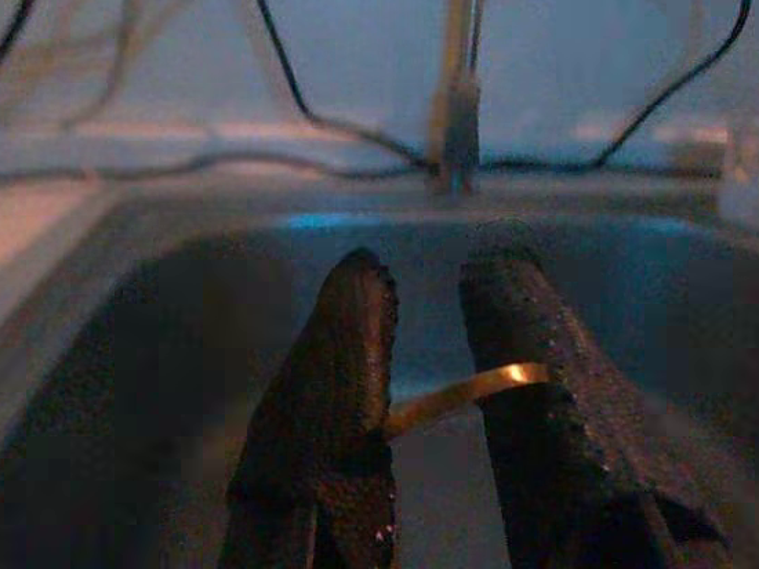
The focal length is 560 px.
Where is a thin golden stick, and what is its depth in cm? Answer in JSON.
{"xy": [468, 391], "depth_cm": 6.8}
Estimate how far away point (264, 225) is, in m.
0.401
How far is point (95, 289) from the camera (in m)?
0.304
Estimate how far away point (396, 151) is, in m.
0.483
